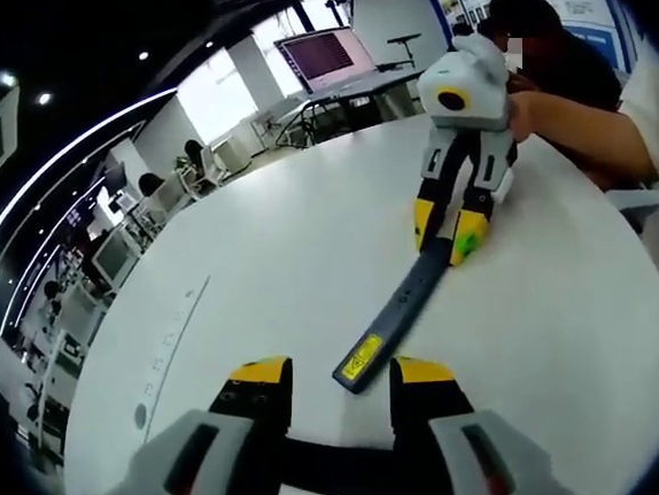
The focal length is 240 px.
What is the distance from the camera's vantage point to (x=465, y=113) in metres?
0.151

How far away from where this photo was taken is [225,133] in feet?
13.509

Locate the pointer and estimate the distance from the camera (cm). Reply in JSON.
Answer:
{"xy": [405, 308], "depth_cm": 16.2}

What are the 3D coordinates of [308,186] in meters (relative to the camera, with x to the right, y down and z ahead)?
(-0.039, -0.110, 0.427)

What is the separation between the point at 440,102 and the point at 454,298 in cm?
16.0

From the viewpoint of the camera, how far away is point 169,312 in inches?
12.81

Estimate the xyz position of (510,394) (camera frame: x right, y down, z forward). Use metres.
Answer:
(0.110, 0.089, 0.095)

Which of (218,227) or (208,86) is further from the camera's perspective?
(208,86)

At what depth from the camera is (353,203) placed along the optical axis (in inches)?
12.63

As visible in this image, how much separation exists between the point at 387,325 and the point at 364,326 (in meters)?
0.028

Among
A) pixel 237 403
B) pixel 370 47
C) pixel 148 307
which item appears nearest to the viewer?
pixel 237 403

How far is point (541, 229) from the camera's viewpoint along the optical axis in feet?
0.531

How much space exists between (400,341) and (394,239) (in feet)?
0.367

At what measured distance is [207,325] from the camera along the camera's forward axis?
26.2 centimetres

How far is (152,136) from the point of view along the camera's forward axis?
4047 mm

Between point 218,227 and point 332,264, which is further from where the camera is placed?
point 218,227

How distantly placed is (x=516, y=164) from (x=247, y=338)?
391 mm

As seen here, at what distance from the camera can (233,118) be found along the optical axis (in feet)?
13.107
